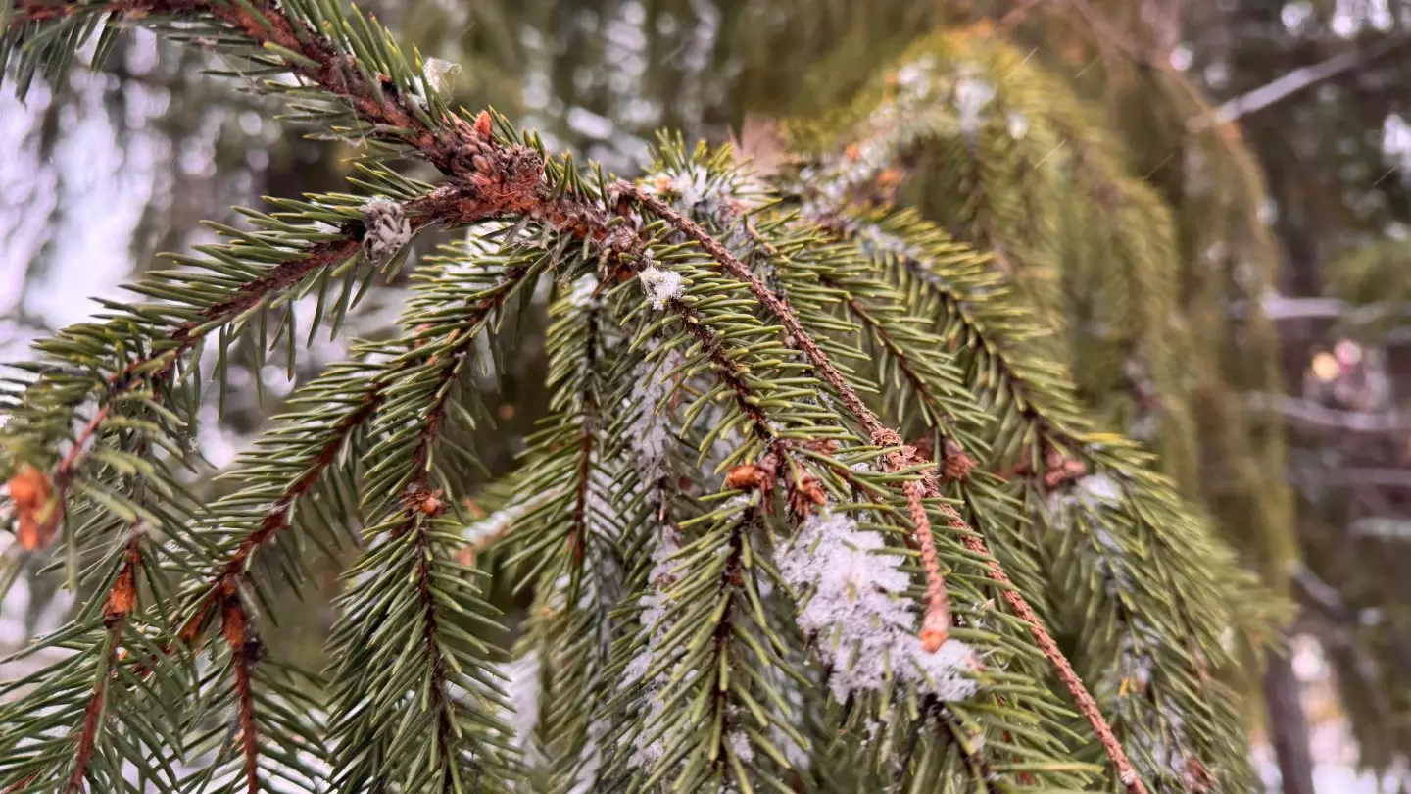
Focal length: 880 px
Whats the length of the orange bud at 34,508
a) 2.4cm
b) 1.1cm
b)

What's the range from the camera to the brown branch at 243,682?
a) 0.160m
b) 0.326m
a)

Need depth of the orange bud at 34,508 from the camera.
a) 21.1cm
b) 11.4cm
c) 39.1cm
b)

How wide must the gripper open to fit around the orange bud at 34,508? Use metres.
0.006m

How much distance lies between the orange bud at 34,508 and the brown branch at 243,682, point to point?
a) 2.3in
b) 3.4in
a)

